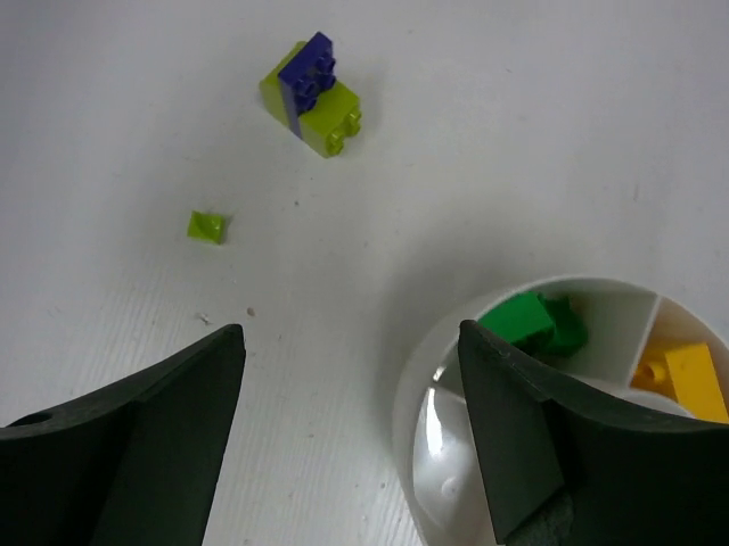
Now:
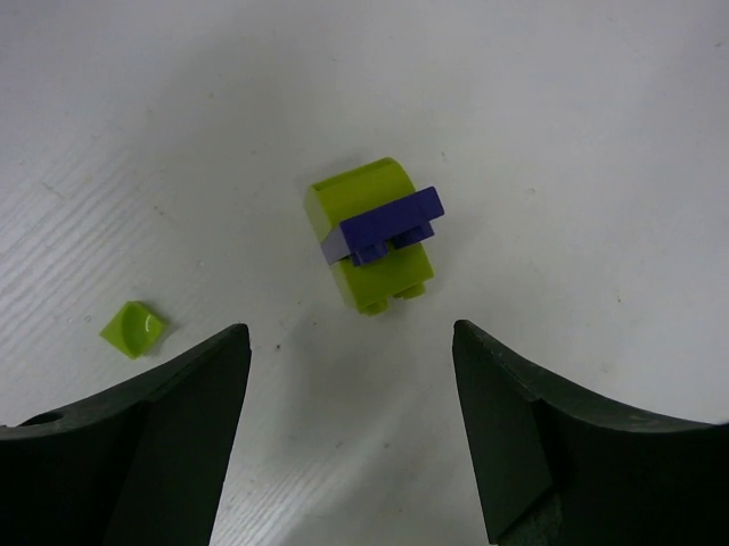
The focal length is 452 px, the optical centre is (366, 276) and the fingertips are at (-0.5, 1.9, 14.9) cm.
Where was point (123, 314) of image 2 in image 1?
[194, 218]
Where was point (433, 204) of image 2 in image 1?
[324, 41]
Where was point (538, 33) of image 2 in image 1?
out of view
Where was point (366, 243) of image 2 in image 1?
[296, 80]
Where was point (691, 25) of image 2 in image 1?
out of view
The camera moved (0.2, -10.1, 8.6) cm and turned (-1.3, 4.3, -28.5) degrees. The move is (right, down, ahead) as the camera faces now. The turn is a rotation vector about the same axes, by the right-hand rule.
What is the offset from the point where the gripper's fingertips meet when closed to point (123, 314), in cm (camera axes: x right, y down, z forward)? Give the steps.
In image 1: (194, 218)
Lens distortion: small
Without the rotation = (194, 218) rotated by (1.3, -4.3, 28.5) degrees = (208, 120)
Parallax in y = 120 - 314 = -194 px
Pixels from centre = 120 - 276 = -156 px
Depth = (focal length * move down - pixels from centre * move ahead) / parallax = (452 * (-10.1) - (-156) * 8.6) / (-194) = (-4565.2 - (-1341.6)) / (-194) = -3223.6 / (-194) = 16.6 cm
Right of the camera = (x - centre x) * depth / focal length = (123 - 366) * 16.6 / 452 = -8.9 cm
Down from the camera = (y - centre y) * depth / focal length = (314 - 276) * 16.6 / 452 = 1.4 cm
Offset = (right, down, depth) - fingertips = (-8.9, 1.4, 16.6) - (-0.5, 1.9, 14.9) = (-8.4, -0.5, 1.7) cm
Would the fingertips close on that exact spot? no
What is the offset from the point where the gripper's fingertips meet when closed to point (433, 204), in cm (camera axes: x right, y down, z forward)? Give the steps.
In image 1: (324, 41)
Lens distortion: small
Without the rotation = (324, 41) rotated by (1.3, -4.3, 28.5) degrees = (412, 28)
Parallax in y = 28 - 204 = -176 px
Pixels from centre = 28 - 276 = -248 px
Depth = (focal length * move down - pixels from centre * move ahead) / parallax = (452 * (-10.1) - (-248) * 8.6) / (-176) = (-4565.2 - (-2132.8)) / (-176) = -2432.4 / (-176) = 13.8 cm
Right of the camera = (x - centre x) * depth / focal length = (433 - 366) * 13.8 / 452 = 2.0 cm
Down from the camera = (y - centre y) * depth / focal length = (204 - 276) * 13.8 / 452 = -2.2 cm
Offset = (right, down, depth) - fingertips = (2.0, -2.2, 13.8) - (-0.5, 1.9, 14.9) = (2.5, -4.1, -1.1) cm
Would the fingertips close on that exact spot? no
